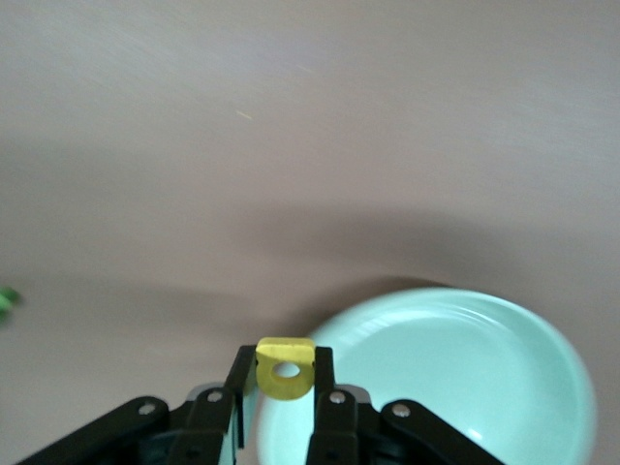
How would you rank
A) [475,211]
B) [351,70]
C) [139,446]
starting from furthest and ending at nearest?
1. [475,211]
2. [351,70]
3. [139,446]

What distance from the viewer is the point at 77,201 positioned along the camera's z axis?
209mm

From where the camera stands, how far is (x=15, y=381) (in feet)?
0.768

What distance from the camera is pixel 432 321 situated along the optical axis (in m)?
0.225

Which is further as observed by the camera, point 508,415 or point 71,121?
point 508,415

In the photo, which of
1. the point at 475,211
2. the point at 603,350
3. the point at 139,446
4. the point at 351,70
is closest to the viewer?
the point at 139,446

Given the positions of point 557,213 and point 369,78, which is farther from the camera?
point 557,213

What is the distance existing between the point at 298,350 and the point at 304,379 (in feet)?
0.041

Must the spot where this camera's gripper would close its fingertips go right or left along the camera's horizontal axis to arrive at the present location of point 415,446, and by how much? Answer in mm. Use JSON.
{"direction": "right", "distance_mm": 38}

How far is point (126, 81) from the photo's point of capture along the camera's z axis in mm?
196

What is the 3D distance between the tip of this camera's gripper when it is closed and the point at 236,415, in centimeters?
4.4

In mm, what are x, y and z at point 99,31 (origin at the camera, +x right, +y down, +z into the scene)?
(-109, -104, 190)

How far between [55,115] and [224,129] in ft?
0.294

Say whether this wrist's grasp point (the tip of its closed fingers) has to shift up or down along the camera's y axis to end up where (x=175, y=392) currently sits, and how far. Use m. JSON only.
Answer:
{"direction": "down", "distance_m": 0.043}

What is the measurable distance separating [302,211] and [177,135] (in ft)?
0.262

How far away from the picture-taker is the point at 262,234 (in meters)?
0.217

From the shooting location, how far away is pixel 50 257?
216mm

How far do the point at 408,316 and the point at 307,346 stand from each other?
0.096m

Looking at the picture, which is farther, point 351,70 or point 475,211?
point 475,211

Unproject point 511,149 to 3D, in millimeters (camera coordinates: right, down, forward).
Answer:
(113, -48, 211)

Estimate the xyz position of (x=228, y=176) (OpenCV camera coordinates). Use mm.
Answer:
(-47, -32, 209)

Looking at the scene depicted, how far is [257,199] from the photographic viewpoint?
0.698 feet

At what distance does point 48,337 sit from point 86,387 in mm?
39

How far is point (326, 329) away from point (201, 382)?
94 millimetres

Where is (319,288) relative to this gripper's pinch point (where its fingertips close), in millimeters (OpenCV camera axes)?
(15, -27, 62)

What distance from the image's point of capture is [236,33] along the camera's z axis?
192mm

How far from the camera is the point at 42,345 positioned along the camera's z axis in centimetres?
22.9
